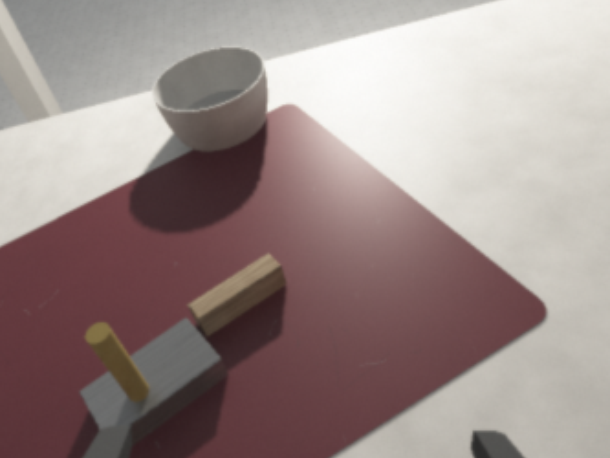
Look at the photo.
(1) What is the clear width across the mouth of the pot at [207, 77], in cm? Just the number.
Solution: 10
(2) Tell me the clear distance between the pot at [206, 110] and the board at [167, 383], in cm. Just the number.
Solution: 19
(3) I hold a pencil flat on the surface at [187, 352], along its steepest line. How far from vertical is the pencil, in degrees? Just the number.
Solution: 90
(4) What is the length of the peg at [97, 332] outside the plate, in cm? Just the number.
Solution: 6
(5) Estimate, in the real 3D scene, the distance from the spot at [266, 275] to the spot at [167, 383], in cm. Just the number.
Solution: 9
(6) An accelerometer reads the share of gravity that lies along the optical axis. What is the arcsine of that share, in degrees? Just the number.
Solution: 44
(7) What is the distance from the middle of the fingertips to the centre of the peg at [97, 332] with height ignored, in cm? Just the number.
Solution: 16
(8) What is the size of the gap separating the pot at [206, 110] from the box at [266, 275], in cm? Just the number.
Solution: 15
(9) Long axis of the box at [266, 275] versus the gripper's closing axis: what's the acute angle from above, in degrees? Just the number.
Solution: 33
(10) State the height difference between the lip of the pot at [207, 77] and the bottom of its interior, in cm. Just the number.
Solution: 4
